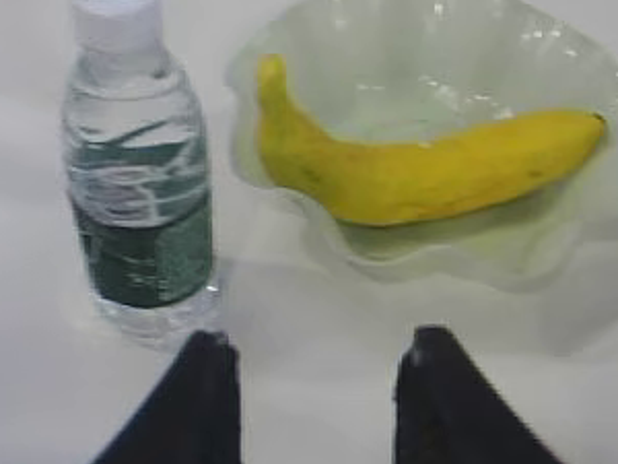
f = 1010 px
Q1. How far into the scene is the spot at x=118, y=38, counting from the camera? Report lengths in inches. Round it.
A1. 14

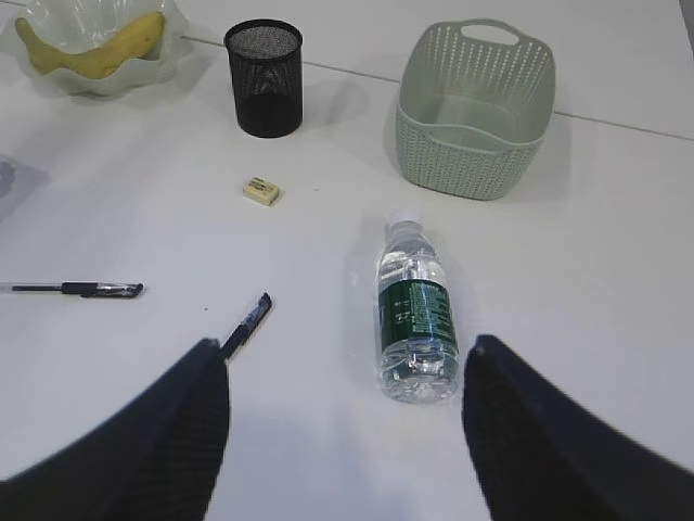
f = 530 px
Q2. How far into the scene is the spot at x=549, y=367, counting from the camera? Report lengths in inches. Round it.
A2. 18

